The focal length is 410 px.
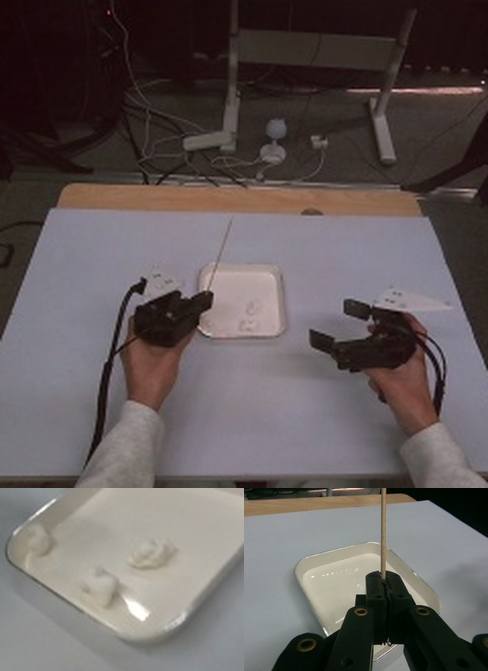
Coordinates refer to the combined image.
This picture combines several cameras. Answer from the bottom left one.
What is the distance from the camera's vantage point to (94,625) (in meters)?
0.244

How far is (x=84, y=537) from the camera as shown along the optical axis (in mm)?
298

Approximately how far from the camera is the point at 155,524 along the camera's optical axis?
0.947 feet

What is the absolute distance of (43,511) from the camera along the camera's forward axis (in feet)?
0.999

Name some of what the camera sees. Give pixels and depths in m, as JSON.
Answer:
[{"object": "shallow white tray", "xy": [187, 505], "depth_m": 0.295}]

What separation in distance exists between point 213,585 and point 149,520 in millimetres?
84

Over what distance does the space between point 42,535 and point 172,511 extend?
0.323 ft

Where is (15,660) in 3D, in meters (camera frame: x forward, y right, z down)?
(0.241, -0.063, 0.048)

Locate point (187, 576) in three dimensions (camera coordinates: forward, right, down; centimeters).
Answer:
(25.0, 3.9, -0.2)

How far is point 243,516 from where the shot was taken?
0.272m

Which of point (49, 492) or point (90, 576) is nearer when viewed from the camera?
point (90, 576)

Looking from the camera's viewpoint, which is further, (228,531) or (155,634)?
(228,531)

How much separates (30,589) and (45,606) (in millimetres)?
22

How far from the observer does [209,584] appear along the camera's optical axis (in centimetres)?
22.1

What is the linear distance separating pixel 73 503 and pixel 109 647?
135mm

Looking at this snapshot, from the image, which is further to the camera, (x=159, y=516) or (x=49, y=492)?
(x=49, y=492)

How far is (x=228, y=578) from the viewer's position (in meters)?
0.244

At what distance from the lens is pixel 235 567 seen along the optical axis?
0.248 m
